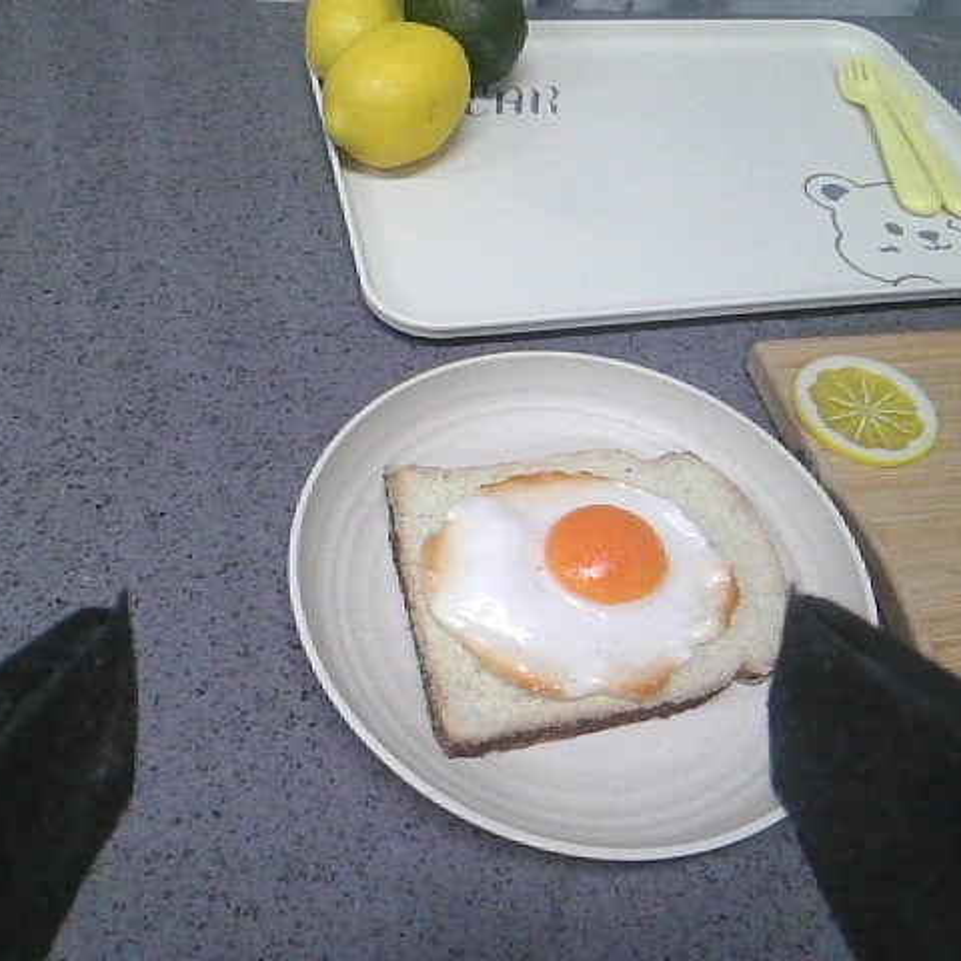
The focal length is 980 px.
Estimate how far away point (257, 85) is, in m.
0.56
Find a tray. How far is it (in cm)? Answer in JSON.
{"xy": [659, 169], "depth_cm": 53.9}
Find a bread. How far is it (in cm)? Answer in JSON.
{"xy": [481, 715], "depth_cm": 30.1}
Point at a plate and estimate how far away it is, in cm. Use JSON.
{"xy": [677, 785], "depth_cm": 30.7}
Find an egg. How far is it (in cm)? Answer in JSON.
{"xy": [579, 581], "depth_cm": 32.5}
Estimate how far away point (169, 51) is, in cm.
57.0
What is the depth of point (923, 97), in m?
0.61
